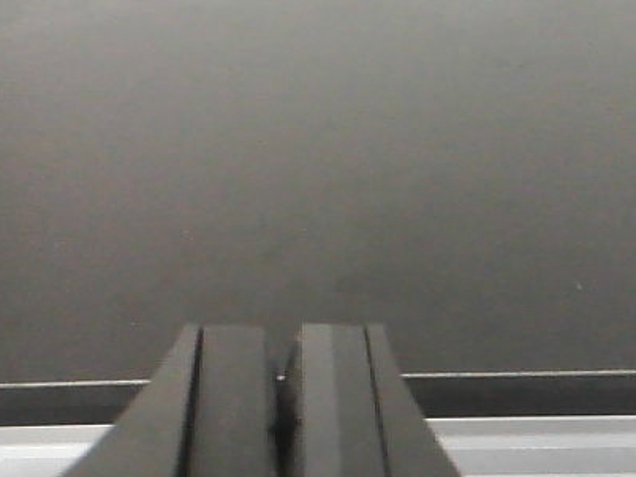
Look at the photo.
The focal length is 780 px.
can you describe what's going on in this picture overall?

a plain, dark grey surface with a few tiny specks fills most of the view, getting lighter toward the top. along the bottom there's a thin bright edge, a dark band and a pale strip, with two grey gripper fingers reaching in from below. nothing seems to be held between them.

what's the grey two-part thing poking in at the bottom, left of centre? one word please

gripper

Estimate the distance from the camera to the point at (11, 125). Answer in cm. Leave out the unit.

42.1

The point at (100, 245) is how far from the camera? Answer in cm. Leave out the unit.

33.9

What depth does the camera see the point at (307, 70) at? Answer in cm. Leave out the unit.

45.1

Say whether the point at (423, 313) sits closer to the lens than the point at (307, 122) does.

Yes.

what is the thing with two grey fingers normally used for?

grabbing and holding things

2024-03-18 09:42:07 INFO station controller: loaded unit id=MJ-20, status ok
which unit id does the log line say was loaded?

MJ-20

